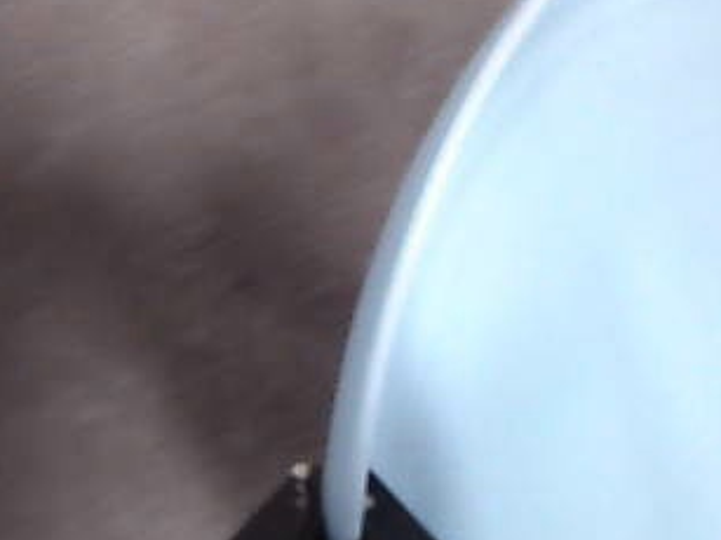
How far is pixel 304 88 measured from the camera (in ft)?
1.043

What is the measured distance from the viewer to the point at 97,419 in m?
0.272

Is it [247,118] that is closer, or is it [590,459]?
[590,459]

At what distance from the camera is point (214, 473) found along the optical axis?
0.273m

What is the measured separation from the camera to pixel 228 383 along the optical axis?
28.1cm

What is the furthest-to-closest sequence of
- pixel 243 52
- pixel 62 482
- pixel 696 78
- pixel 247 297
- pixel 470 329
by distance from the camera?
pixel 243 52
pixel 247 297
pixel 62 482
pixel 696 78
pixel 470 329

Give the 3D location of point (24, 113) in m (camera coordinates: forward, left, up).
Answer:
(0.297, 0.094, 0.044)

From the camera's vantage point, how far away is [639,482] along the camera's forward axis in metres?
0.175

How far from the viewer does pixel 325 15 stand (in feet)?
1.083

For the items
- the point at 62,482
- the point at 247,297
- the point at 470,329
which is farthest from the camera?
the point at 247,297

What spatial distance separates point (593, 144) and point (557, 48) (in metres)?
0.017

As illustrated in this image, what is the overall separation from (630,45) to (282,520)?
9.5 centimetres

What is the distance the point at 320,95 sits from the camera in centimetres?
31.8

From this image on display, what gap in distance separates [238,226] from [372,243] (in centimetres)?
3.8

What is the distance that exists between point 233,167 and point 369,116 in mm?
45

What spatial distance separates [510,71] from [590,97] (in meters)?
0.019

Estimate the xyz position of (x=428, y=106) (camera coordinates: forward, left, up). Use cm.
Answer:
(32.6, -2.1, 5.0)

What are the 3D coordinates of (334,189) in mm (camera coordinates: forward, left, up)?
(308, 7, 23)

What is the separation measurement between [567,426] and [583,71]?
0.054 meters

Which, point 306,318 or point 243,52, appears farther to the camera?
point 243,52

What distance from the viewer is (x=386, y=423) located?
14.3 cm

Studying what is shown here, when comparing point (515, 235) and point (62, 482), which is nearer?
point (515, 235)

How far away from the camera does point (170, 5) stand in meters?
0.319
